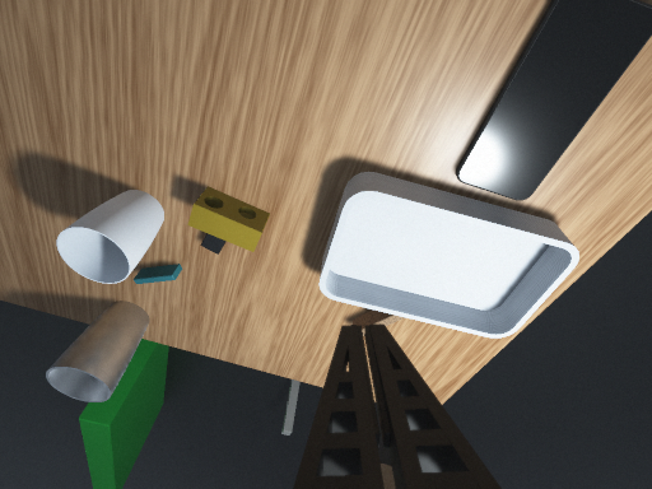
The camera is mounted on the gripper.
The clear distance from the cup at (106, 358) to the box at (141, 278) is 6.5 cm.
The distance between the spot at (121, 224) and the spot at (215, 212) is 8.2 cm.
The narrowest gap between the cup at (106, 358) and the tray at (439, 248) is 26.1 cm.
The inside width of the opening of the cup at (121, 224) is 6.2 cm.
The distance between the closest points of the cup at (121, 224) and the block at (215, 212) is 4.0 cm.
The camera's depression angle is 54°.
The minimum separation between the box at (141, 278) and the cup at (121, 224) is 4.9 cm.
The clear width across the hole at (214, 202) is 1.9 cm.
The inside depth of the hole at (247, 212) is 0.7 cm.
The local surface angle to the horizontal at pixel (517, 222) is 90°.
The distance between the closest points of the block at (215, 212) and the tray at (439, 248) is 6.7 cm.
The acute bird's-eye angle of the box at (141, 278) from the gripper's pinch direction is 10°.
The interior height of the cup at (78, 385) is 10.6 cm.
